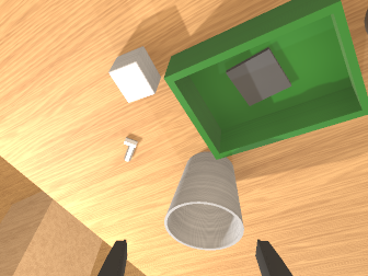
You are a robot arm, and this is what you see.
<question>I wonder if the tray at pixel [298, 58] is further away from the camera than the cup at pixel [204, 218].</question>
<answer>Nope.</answer>
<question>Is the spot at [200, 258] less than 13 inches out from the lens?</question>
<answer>Nope.</answer>
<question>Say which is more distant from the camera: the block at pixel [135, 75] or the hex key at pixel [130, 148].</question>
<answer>hex key</answer>
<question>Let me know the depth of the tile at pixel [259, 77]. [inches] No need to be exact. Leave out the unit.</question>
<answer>13</answer>
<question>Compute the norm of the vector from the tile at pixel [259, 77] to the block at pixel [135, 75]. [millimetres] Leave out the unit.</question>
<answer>119</answer>
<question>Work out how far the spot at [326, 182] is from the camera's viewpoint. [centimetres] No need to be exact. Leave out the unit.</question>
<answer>43</answer>
